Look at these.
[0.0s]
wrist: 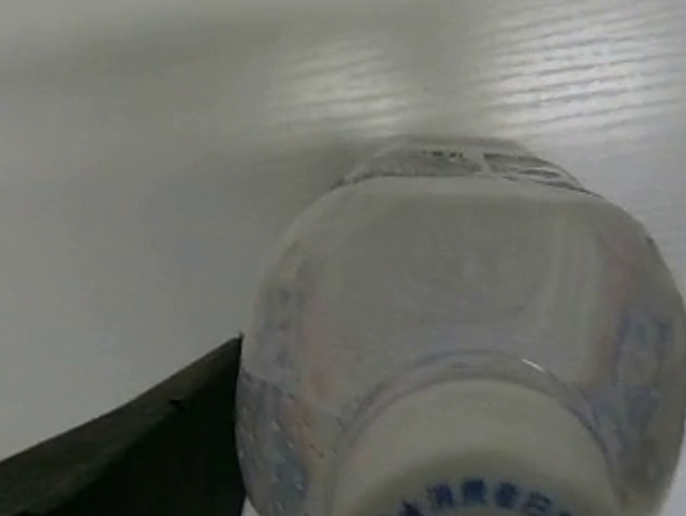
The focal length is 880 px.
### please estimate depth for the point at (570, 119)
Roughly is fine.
It's 26 cm away.

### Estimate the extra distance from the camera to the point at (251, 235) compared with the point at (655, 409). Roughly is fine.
It's 16 cm farther away.

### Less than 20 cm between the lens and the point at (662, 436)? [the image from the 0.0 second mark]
yes

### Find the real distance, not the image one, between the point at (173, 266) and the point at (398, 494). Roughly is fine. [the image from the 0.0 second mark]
Straight line: 20 cm.

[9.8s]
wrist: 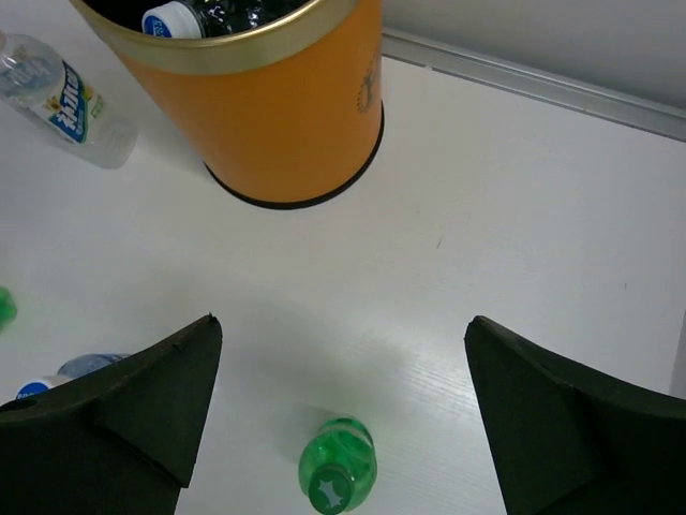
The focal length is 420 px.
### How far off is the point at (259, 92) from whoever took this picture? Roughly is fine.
The camera is 29 cm from the point at (259, 92).

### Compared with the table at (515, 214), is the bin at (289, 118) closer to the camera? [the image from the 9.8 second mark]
yes

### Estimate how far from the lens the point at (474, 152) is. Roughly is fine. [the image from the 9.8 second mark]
About 50 cm from the camera.

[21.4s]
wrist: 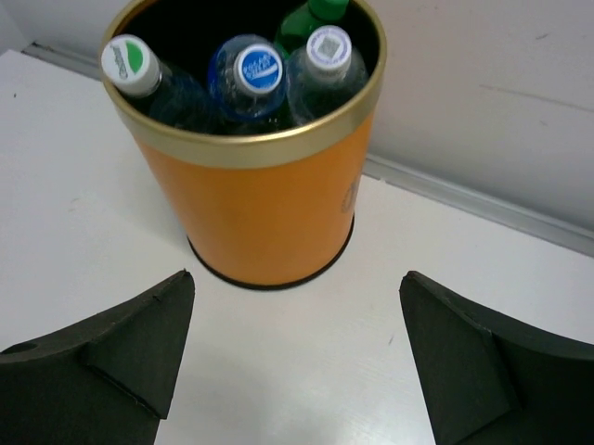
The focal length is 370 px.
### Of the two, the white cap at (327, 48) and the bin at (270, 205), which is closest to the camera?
Closer: the white cap

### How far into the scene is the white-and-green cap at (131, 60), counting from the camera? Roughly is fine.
That's 23 cm.

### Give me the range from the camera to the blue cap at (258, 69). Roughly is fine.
Depth: 23 cm.

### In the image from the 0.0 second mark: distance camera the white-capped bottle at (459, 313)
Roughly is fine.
10 cm or so.

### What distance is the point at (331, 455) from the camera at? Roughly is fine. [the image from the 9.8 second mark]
About 32 cm from the camera.

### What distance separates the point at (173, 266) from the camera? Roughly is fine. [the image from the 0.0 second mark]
Somewhere near 28 cm.

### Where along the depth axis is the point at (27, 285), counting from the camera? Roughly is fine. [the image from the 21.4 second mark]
The point at (27, 285) sits about 45 cm away.

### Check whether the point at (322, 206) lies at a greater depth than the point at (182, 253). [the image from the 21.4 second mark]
no

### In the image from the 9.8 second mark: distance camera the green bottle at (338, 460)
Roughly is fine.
It's 31 cm away.

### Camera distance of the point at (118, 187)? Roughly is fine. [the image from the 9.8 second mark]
Close to 51 cm.

